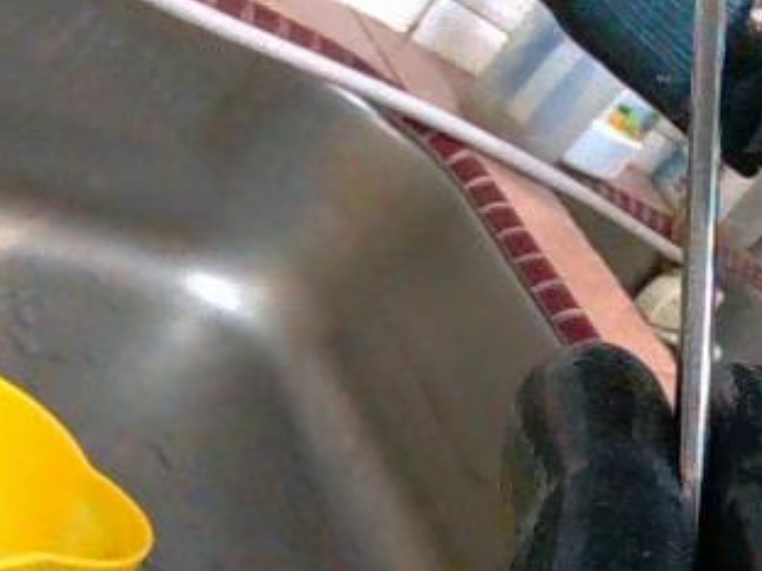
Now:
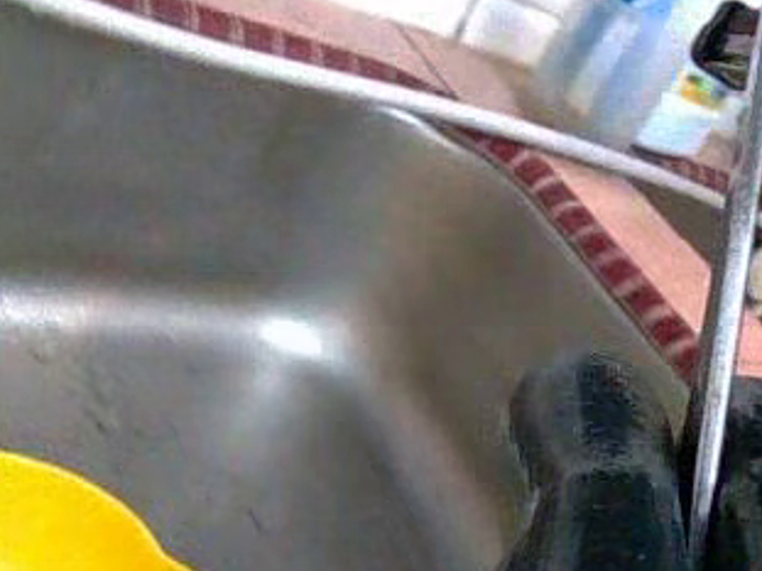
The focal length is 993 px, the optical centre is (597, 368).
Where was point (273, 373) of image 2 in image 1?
[190, 321]
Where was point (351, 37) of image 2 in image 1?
[315, 18]
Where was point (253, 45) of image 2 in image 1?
[224, 9]
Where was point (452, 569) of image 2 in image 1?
[346, 527]
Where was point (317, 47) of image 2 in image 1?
[283, 22]
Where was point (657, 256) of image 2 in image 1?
[573, 263]
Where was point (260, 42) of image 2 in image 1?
[231, 8]
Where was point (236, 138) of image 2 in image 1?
[193, 92]
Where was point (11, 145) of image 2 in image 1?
out of view
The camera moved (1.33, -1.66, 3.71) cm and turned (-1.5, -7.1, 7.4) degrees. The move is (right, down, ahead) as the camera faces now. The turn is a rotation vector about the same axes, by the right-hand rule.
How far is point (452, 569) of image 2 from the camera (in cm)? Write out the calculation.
In image 1: (346, 527)
Lens distortion: small
Without the rotation = (346, 527) rotated by (1.5, 7.1, -7.4) degrees = (494, 520)
Shift in y = 520 - 569 = -49 px
Pixels from centre = 520 - 368 = 152 px
Depth = (focal length * move down - pixels from centre * move ahead) / shift = (993 * (-1.66) - 152 * 3.71) / (-49) = (-1648.38 - 563.92) / (-49) = -2212.3 / (-49) = 45.1 cm
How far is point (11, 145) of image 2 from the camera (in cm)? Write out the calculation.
In image 1: out of view, so can't triangulate
Estimated depth: about 37.4 cm
